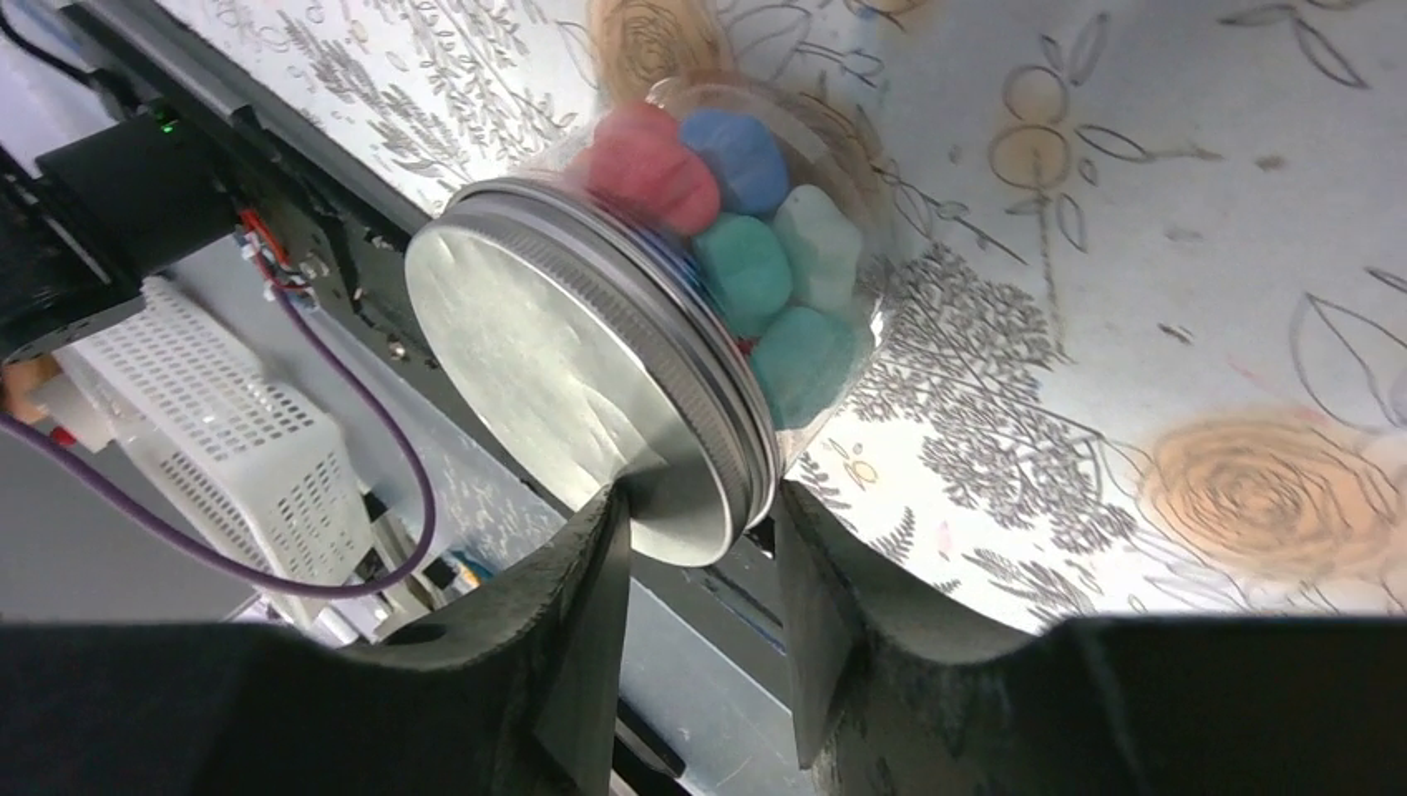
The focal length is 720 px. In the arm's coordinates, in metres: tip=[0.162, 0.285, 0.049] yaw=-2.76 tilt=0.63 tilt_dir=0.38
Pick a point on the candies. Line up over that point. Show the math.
Candies: at (747, 266)
Going straight down, the gripper lands at: (706, 494)
Gap right in the image ~ -0.002 m
Gap up in the image ~ 0.048 m
Image right, in the arm's axes = (cos(yaw), sin(yaw)) = (cos(-2.76), sin(-2.76)) = (-0.928, -0.372)
Image up, in the arm's axes = (-sin(yaw), cos(yaw)) = (0.372, -0.928)
Move = gap right * image right + gap up * image up = -0.002 * (-0.928, -0.372) + 0.048 * (0.372, -0.928) = (0.020, -0.044) m
New position = tip + move = (0.162, 0.285) + (0.020, -0.044) = (0.182, 0.241) m
Distance to move = sqrt(0.020**2 + (-0.044)**2) = 0.048 m
Lined up before moving (within 0.02 m)? 0.048 >= 0.02, so no
